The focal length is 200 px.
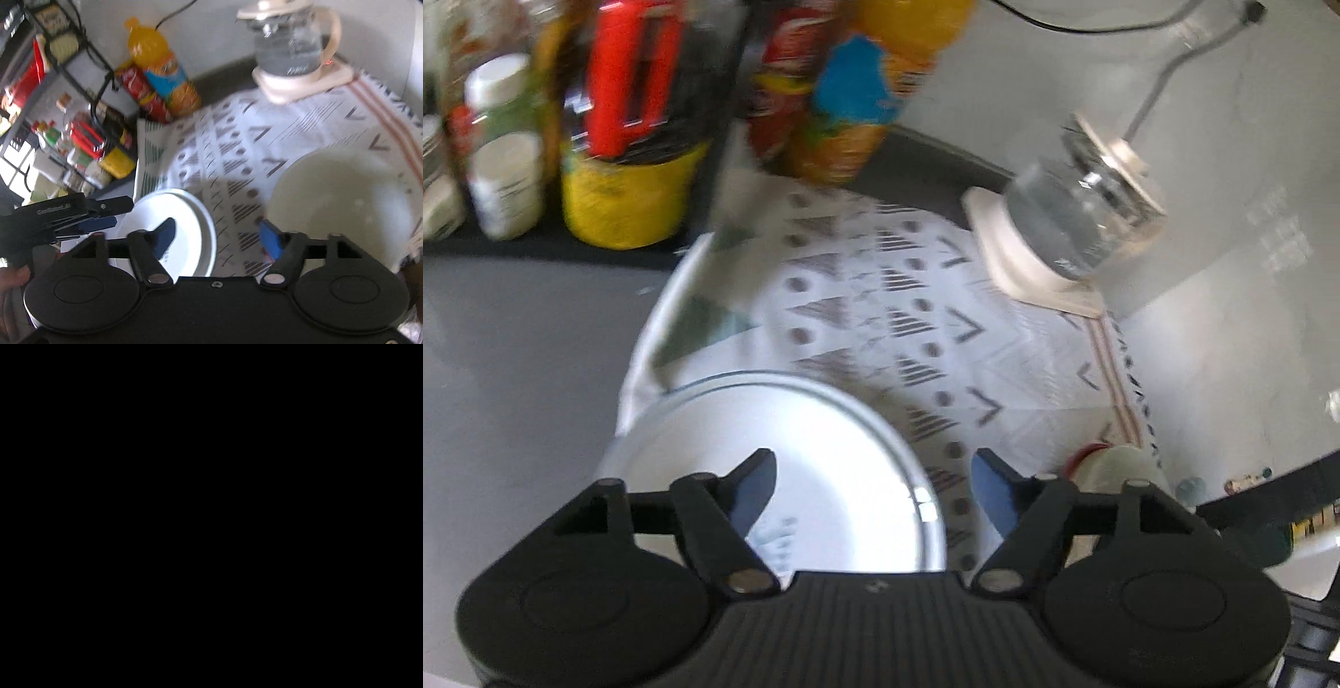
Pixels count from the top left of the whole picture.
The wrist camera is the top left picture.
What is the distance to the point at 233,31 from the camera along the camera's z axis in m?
0.40

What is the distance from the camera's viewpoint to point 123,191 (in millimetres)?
451

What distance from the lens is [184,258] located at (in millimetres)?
292

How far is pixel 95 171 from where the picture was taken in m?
0.44

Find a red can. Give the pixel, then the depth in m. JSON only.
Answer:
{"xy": [143, 92], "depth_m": 0.428}

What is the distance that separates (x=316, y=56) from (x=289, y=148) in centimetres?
20.4

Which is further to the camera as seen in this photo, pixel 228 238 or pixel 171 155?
pixel 171 155

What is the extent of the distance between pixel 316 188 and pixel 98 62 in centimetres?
53.4

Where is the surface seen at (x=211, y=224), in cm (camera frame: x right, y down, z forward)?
(-0.7, 6.8, 27.0)

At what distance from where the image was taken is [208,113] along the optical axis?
453 mm

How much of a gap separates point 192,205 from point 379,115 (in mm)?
395

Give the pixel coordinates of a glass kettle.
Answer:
[291, 45]

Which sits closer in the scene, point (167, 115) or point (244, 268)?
point (244, 268)

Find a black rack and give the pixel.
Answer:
(68, 68)

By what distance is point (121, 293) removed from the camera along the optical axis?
0.149 ft

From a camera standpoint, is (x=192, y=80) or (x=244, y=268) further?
(x=192, y=80)

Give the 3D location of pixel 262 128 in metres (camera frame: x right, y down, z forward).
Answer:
(0.089, -0.092, 0.372)

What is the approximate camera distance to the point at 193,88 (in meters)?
0.45

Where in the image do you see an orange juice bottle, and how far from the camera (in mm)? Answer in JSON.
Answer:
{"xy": [164, 74], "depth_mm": 376}

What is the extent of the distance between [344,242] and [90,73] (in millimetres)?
584

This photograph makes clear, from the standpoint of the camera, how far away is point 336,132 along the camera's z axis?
305 millimetres
